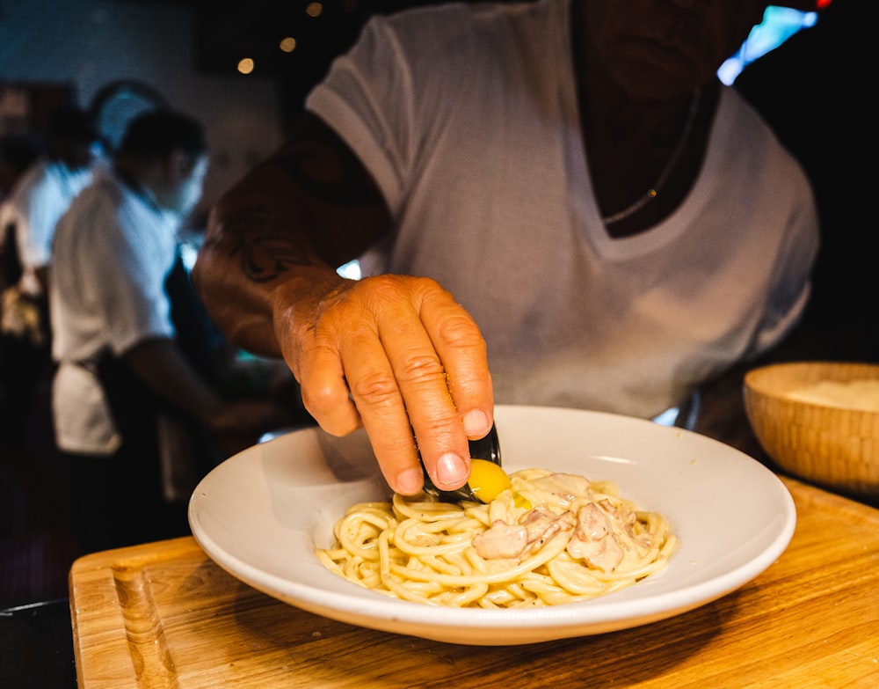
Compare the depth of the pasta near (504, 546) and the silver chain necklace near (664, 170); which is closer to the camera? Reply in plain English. The nearer one is the pasta.
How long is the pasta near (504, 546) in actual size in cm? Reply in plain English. I'd say 16.7 cm.
